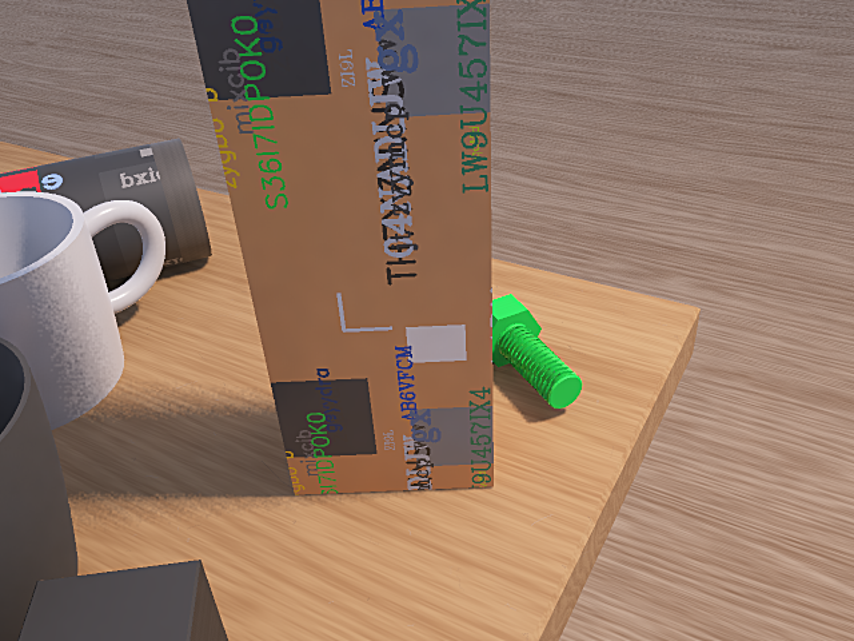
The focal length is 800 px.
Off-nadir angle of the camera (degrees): 54
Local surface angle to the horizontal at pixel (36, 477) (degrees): 85
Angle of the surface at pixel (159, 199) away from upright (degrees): 30
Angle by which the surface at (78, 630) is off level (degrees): 0
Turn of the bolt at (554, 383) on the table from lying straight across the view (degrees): 64
